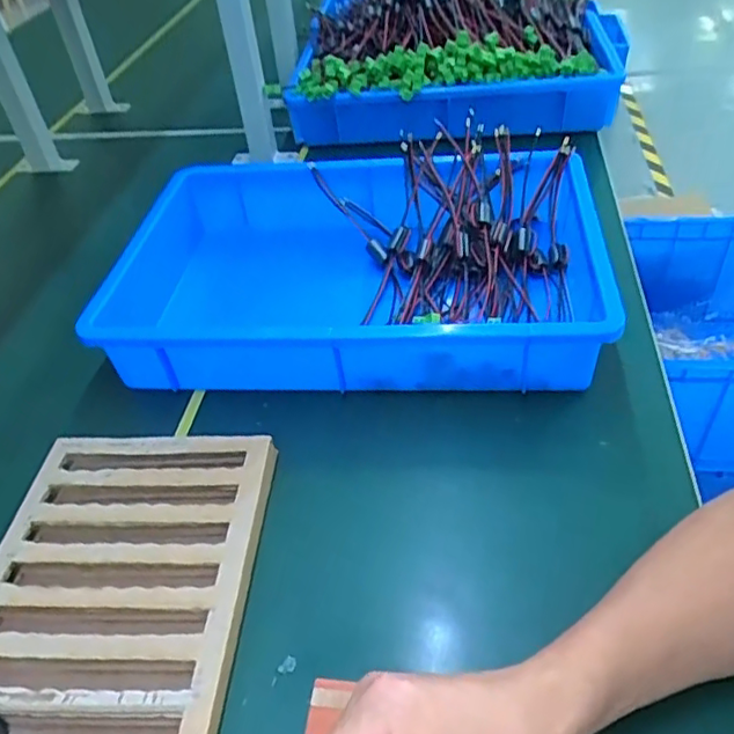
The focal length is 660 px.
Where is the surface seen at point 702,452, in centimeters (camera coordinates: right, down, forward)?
(51.6, 13.1, 101.6)

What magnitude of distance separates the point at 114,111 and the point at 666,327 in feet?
3.30

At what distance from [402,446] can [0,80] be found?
68.3 centimetres

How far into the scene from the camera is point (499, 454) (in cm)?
51.4

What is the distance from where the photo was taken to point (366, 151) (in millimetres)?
815

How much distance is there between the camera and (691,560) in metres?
0.36

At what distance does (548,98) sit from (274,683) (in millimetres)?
671

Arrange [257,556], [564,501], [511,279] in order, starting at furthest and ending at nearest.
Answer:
1. [511,279]
2. [564,501]
3. [257,556]

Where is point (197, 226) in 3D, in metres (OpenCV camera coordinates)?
(-0.174, -0.144, 0.677)

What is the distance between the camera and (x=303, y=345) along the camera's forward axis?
0.50 metres

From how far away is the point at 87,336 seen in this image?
0.53m

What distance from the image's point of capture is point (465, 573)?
0.44m

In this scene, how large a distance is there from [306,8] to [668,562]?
822 millimetres

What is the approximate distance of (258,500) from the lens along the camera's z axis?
45.7 cm

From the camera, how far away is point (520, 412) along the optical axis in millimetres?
535

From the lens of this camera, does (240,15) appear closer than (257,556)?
No

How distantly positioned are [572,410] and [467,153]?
0.881ft

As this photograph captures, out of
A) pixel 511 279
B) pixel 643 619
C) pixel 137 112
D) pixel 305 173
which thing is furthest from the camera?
pixel 137 112

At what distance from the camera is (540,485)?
501 mm

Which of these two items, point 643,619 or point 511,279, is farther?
point 511,279

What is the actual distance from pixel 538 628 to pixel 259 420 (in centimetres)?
26.1

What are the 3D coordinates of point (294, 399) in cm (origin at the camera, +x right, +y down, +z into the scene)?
(-6.1, 2.8, 55.6)

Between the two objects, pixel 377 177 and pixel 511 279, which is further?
pixel 377 177
